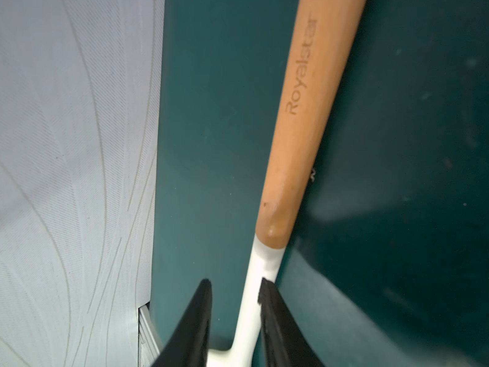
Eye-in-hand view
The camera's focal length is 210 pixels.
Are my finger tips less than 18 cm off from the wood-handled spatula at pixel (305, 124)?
yes
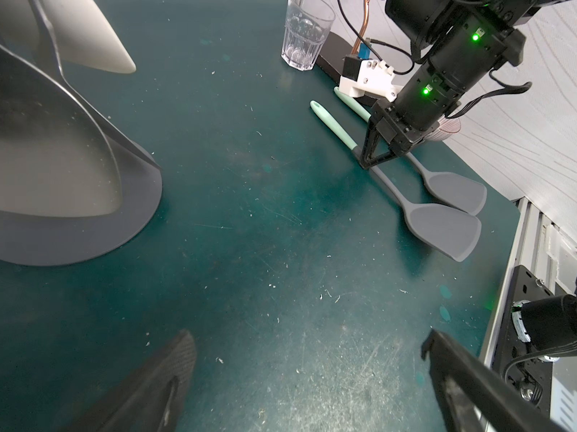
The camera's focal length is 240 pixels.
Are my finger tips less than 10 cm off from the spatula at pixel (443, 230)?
no
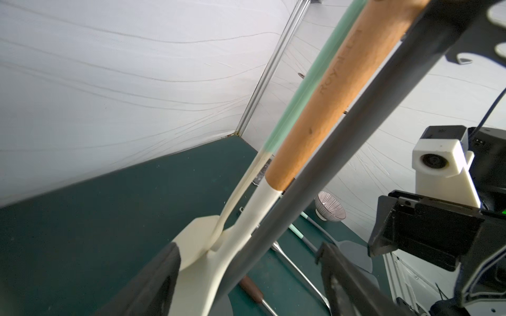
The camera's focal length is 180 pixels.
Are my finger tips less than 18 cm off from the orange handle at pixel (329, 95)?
yes
